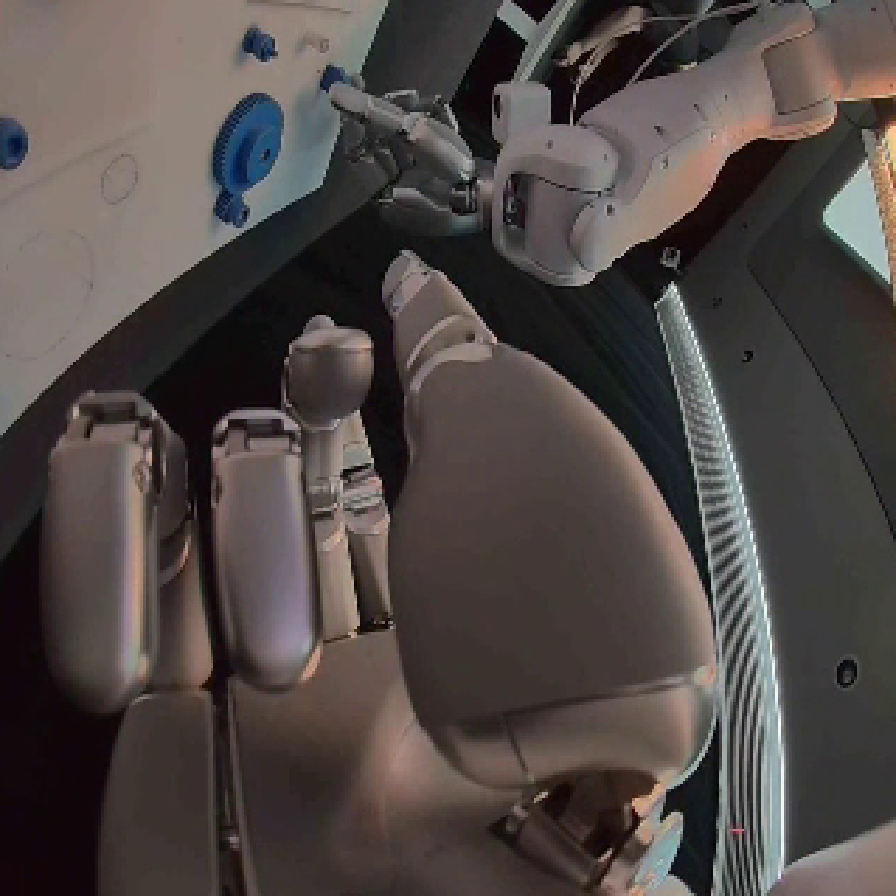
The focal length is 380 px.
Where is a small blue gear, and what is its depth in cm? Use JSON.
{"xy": [248, 139], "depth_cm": 20.9}
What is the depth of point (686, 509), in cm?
149.8
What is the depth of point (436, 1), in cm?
33.7
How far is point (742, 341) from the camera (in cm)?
176.9
